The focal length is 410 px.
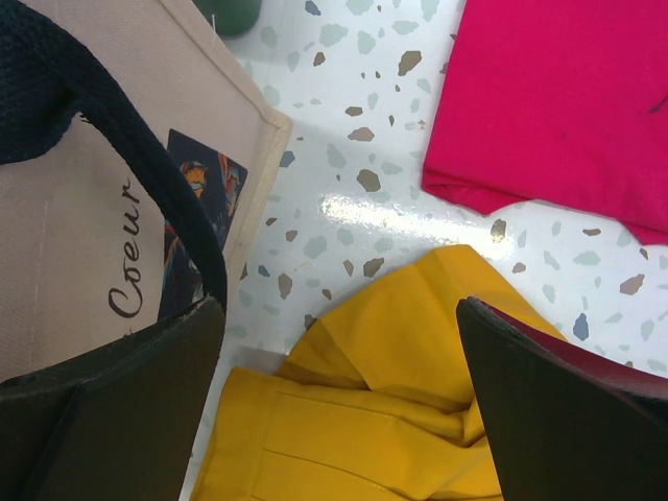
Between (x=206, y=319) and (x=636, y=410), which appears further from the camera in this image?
(x=206, y=319)

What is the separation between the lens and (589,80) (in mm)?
312

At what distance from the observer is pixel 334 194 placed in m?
0.338

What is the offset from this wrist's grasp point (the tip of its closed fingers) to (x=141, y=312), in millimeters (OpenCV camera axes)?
(-79, 4, 13)

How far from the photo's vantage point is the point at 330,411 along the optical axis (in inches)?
11.59

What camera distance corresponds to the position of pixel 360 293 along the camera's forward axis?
320mm

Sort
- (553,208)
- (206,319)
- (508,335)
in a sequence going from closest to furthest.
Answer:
(508,335)
(206,319)
(553,208)

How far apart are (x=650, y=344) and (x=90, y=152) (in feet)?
1.309

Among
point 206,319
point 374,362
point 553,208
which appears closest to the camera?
point 206,319

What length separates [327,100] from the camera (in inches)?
13.26

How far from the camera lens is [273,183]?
340 mm

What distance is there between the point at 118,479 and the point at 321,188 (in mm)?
278

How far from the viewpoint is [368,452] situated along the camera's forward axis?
28.9 centimetres

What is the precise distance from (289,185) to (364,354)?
149mm

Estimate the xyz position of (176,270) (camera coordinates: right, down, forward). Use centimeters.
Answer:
(-7.5, 0.6, 18.6)

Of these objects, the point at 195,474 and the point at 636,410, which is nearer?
the point at 636,410

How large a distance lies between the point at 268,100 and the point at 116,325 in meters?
0.248

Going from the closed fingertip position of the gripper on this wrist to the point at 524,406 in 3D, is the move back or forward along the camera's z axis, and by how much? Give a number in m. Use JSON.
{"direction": "back", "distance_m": 0.053}

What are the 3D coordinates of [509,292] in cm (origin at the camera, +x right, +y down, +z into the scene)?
(12.9, 2.8, 31.5)

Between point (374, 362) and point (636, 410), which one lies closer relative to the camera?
point (636, 410)

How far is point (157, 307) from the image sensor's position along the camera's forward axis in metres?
0.175

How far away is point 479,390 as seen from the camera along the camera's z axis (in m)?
0.129

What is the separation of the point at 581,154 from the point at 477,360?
0.843 ft

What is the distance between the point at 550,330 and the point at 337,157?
20.7 cm

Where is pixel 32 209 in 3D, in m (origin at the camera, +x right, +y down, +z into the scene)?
(-0.076, -0.012, 0.100)

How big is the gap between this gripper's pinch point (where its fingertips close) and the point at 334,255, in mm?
190

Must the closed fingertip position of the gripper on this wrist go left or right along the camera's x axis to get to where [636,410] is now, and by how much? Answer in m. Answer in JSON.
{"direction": "right", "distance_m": 0.044}
